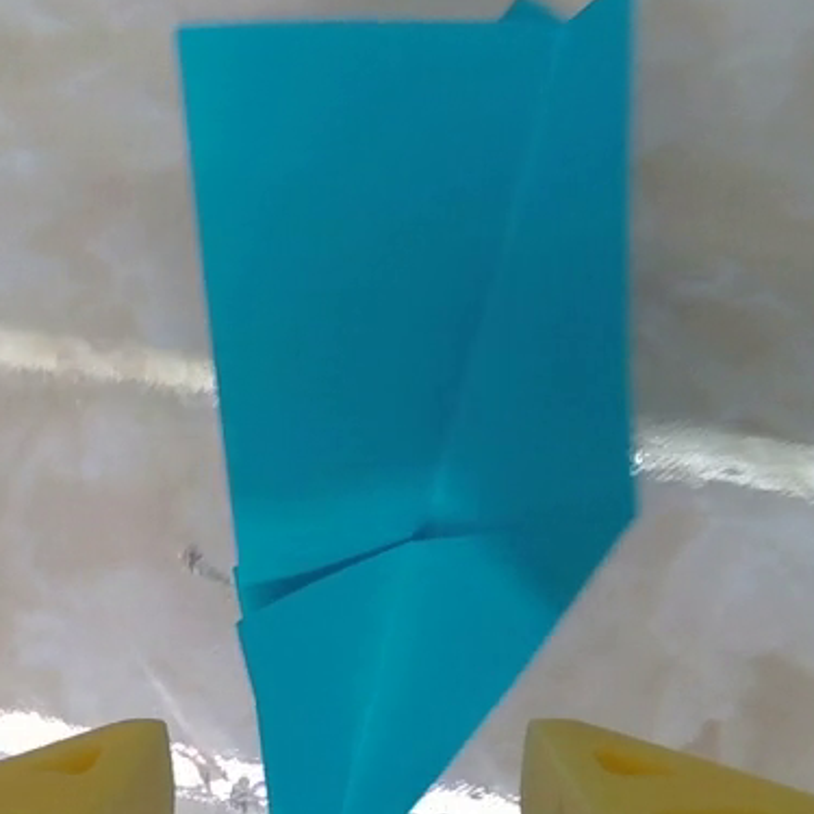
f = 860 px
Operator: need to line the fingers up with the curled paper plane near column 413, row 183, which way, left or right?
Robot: right
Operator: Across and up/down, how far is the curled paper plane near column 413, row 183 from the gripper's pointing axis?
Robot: right 0.015 m, up 0.042 m
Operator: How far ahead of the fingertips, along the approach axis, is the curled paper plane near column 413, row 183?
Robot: ~0.117 m
